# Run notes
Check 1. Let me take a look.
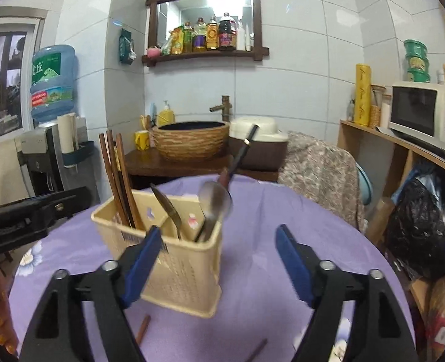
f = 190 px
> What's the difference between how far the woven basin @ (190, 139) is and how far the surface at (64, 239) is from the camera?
Just about 0.428 metres.
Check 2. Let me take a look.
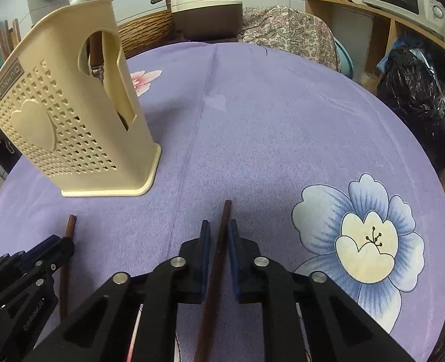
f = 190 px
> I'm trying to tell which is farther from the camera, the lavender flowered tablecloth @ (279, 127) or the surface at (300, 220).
The lavender flowered tablecloth @ (279, 127) is the farther one.
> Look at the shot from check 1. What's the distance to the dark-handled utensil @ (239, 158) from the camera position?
Around 0.196 metres.
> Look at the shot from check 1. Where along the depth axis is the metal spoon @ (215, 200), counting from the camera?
Looks like 0.167 metres.
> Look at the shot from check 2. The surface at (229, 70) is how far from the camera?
It's about 0.278 metres away.
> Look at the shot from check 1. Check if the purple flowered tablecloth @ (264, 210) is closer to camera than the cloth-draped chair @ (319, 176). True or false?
true
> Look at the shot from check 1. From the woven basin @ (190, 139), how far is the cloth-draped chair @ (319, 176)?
About 0.530 metres apart.
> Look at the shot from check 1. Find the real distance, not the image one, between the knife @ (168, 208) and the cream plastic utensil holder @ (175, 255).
About 0.057 metres, straight-line.
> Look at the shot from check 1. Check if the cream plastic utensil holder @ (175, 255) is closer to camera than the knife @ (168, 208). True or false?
true
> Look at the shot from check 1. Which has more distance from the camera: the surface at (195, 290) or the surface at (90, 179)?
The surface at (90, 179).
